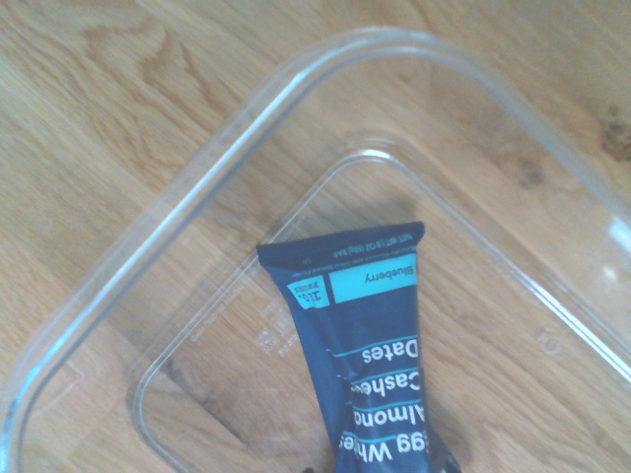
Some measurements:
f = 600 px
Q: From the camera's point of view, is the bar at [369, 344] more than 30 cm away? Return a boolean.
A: false
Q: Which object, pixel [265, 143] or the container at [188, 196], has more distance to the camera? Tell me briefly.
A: It's pixel [265, 143].
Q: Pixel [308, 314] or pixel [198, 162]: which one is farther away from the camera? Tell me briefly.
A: I think pixel [308, 314].
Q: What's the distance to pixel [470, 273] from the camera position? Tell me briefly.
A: I'd say 24.9 cm.
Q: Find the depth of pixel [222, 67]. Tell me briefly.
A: About 24.4 cm from the camera.
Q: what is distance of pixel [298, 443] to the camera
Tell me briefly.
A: 24.6 cm from the camera.
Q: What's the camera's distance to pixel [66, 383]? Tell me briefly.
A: About 24.2 cm.
